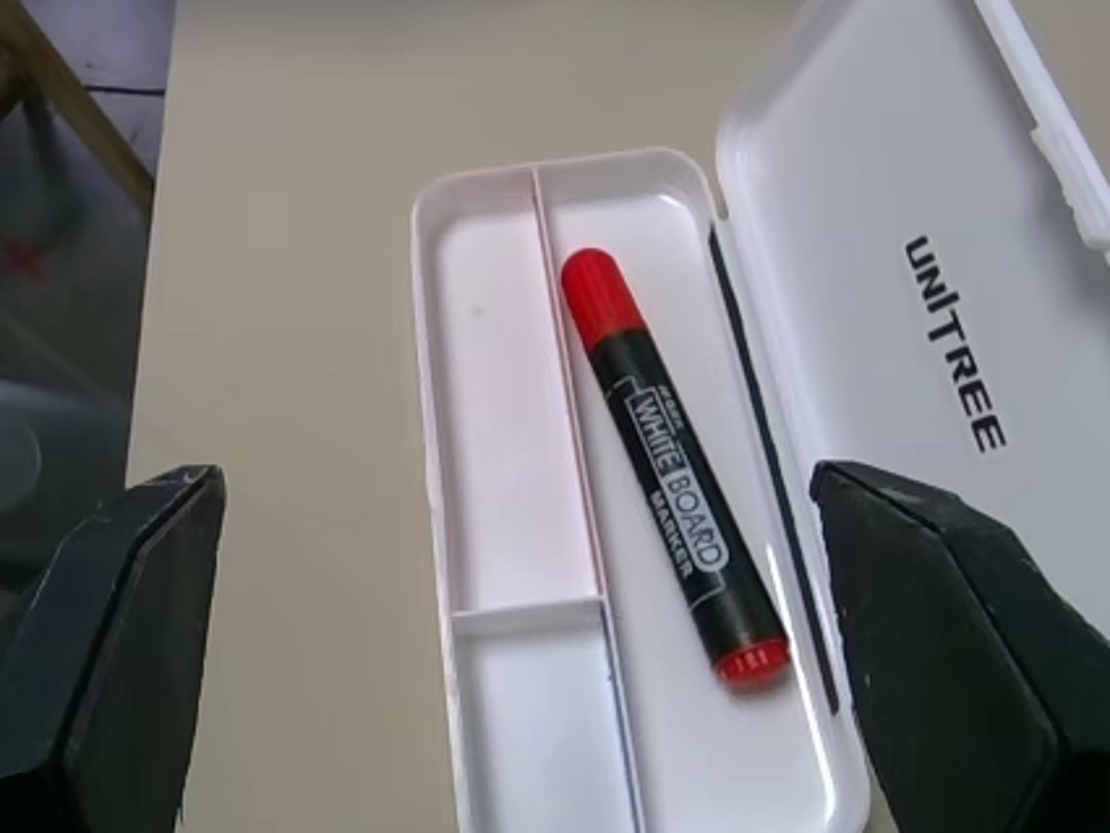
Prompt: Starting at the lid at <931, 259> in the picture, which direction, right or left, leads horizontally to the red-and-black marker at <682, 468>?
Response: left

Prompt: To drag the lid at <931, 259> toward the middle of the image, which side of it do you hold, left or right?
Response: left

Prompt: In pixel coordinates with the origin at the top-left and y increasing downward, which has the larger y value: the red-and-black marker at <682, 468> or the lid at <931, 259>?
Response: the red-and-black marker

